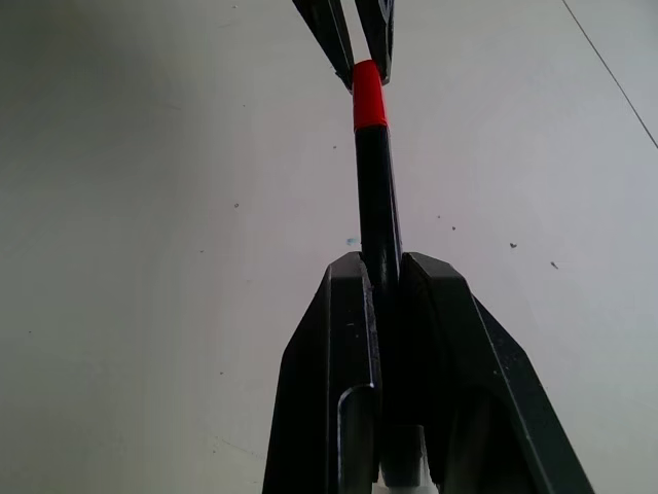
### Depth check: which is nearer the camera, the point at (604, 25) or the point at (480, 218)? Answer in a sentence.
Comparing how far the point at (604, 25) and the point at (480, 218) are from the camera, the nearer is the point at (480, 218).

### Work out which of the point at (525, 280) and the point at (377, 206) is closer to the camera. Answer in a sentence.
Of the two, the point at (525, 280) and the point at (377, 206), the one nearest the camera is the point at (377, 206).

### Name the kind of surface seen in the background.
A pale, plain surface with small specks

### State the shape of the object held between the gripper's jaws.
Long, thin and rod-like

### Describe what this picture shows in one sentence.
A thin black rod with a red band near one end is held between dark gripper jaws, with another pair of dark tips at its far end, above a pale, speckled surface.

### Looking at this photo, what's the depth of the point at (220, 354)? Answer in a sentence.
The point at (220, 354) is at a depth of 0.146 m.

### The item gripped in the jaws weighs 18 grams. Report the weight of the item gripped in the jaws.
The gripped item weighs 18 grams.

